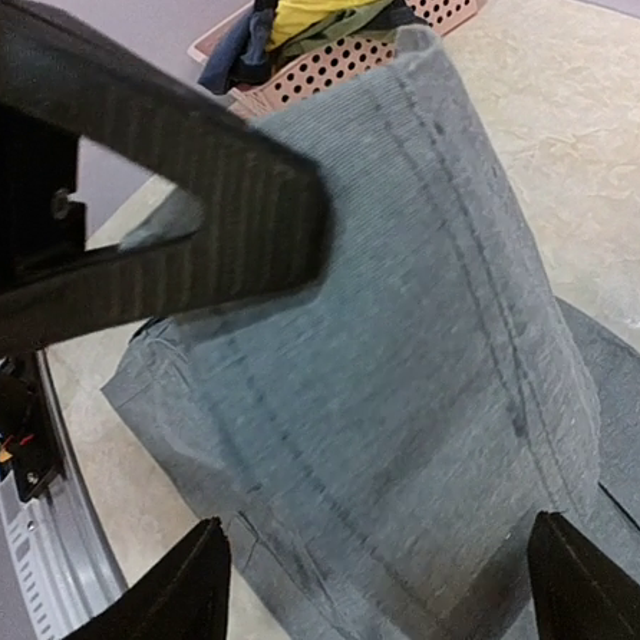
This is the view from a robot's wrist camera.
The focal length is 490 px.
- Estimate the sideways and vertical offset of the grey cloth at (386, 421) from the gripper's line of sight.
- Right: 0.1 cm, up: 3.6 cm.
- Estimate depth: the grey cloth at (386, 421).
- 7.7 cm.
